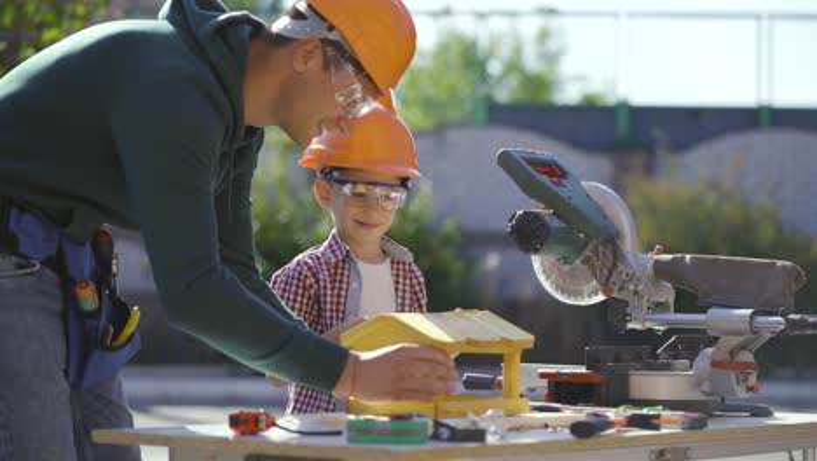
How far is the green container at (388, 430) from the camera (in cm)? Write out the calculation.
Opposite edges: (345, 430), (431, 430)
Real span ≈ 16.1 cm
Apparent span = 431 - 345 = 86 px
Focal length ≈ 2000 px
Depth = focal length · real span / apparent span = 2000 · 16.1 / 86 = 374.4 cm
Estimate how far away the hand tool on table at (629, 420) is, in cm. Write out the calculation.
Opposite edges: (568, 427), (706, 416)
Real span ≈ 30.3 cm
Apparent span = √((706 - 568)² + (427 - 416)²) = 138 px
Depth = focal length · real span / apparent span = 2000 · 30.3 / 138 = 439.1 cm
